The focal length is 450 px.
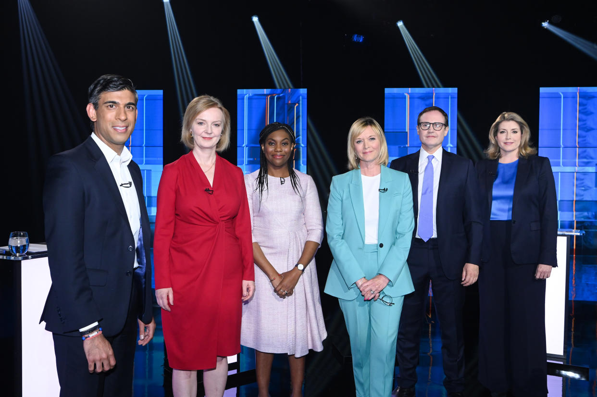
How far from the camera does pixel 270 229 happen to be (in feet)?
8.86

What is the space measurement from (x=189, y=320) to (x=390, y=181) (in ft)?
4.35

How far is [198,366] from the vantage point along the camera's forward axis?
7.48 ft

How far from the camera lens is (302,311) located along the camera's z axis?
271 centimetres

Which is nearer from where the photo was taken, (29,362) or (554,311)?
(29,362)

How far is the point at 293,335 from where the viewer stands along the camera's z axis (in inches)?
105

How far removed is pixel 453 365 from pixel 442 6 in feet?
15.6

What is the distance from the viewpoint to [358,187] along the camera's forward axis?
2586 mm

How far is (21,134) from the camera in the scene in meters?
5.68

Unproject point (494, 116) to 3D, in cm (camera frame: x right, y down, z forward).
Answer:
(257, -108, 593)

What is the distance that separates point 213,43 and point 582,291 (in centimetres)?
599

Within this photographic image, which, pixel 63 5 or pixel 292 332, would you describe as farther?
pixel 63 5

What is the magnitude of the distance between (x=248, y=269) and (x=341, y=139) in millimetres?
3970

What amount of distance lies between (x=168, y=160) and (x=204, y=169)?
400cm

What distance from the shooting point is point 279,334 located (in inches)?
105

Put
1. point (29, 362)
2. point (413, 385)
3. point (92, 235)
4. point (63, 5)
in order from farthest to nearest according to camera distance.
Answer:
point (63, 5) → point (413, 385) → point (29, 362) → point (92, 235)

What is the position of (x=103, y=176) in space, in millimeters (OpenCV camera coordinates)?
(-718, -81, 1665)

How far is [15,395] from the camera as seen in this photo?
7.95 ft

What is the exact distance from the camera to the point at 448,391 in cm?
292

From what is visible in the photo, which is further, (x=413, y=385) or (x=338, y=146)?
(x=338, y=146)

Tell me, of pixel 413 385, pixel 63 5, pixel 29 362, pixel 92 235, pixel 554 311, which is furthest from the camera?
pixel 63 5

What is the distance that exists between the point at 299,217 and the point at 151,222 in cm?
496

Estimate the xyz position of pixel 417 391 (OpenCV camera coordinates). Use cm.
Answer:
(81, 132, 309)
